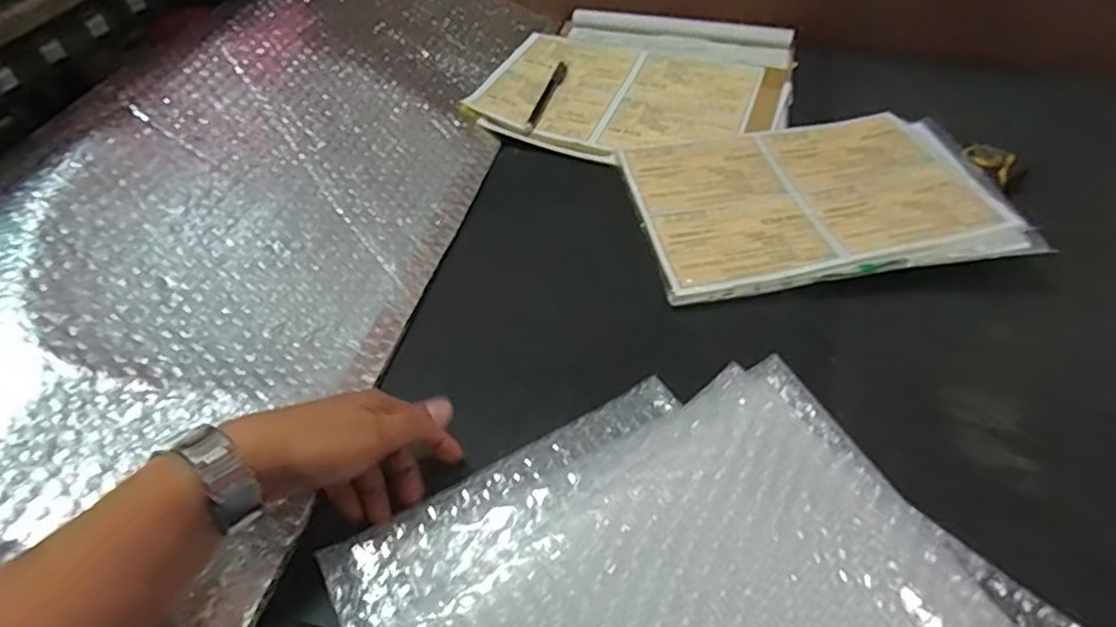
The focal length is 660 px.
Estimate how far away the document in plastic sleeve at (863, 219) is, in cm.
60.9
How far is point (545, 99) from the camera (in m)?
0.749
